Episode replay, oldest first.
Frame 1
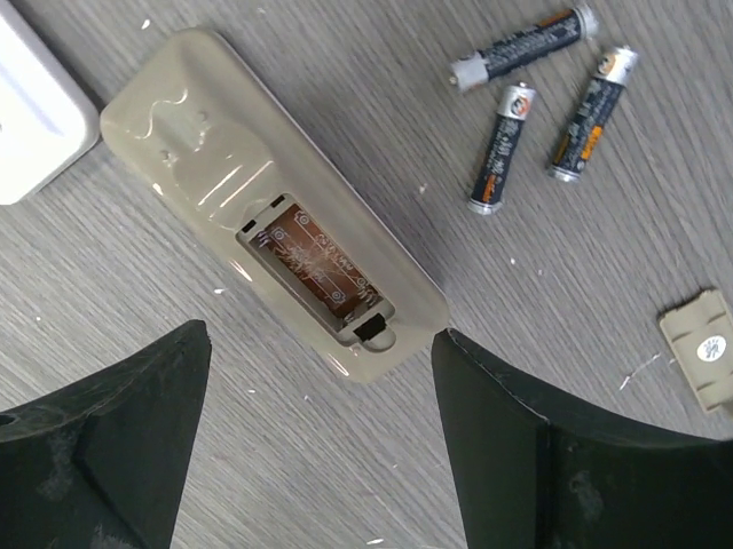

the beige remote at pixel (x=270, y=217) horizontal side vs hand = left
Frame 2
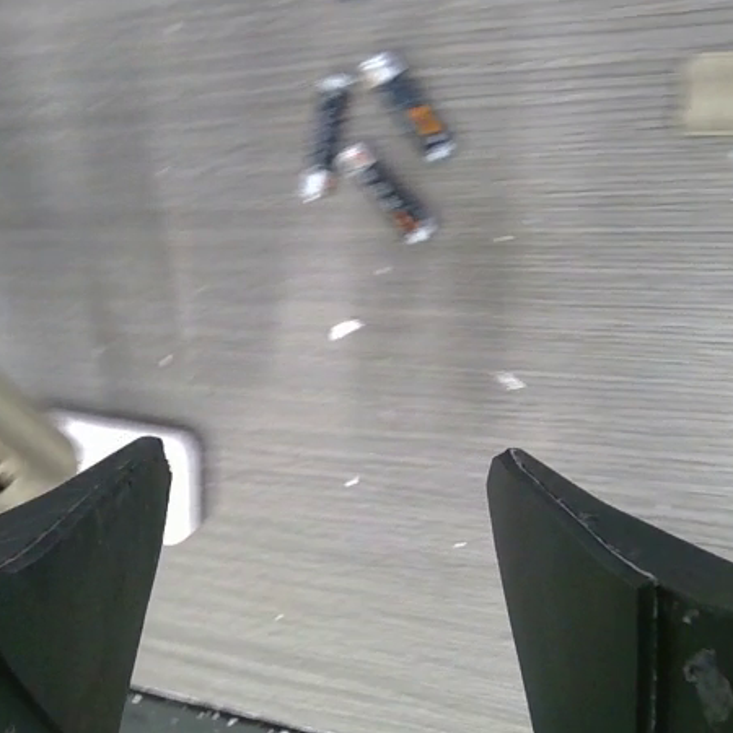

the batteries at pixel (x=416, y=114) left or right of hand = right
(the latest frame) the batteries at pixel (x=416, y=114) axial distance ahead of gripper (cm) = 13.9
